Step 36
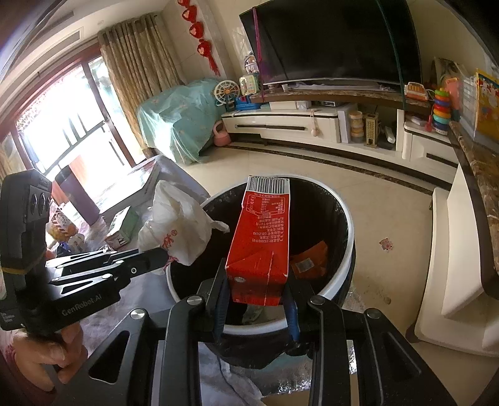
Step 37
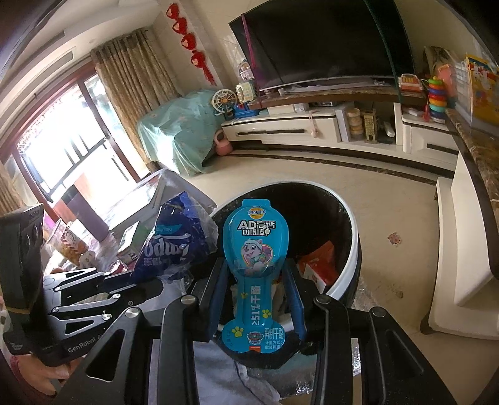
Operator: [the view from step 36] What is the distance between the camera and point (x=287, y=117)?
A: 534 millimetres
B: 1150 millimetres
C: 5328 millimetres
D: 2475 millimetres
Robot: B
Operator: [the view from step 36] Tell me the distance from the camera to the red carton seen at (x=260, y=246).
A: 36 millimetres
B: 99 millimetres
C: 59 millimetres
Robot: B
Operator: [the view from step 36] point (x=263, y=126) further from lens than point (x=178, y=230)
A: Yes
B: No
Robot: A
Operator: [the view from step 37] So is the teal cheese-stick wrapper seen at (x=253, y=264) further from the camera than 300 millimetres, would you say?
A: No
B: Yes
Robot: A
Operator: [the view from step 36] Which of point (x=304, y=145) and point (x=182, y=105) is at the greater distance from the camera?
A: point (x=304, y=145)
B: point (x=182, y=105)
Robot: B
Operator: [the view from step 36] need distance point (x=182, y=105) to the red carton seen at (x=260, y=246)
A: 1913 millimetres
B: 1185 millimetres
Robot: A
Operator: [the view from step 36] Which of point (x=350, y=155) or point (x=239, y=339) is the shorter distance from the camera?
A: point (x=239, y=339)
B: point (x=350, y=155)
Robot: A
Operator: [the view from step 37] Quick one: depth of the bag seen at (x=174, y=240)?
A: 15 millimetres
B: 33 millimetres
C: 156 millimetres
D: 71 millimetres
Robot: C
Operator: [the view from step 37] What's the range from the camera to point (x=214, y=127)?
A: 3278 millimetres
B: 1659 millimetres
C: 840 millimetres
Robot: B
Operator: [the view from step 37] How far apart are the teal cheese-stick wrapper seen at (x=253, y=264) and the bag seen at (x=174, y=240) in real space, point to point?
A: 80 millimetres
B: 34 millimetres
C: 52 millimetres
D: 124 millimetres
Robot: A
